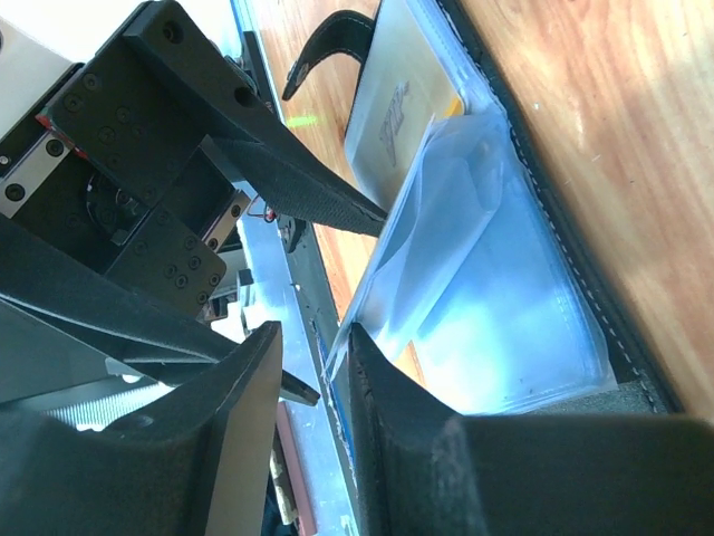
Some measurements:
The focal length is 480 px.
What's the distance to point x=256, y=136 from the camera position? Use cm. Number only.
18.2

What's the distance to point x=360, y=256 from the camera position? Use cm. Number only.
27.0

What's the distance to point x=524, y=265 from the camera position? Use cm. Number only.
12.5

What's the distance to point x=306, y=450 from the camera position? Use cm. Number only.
62.7

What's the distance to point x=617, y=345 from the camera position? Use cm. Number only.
10.4

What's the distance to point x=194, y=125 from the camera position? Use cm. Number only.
19.4

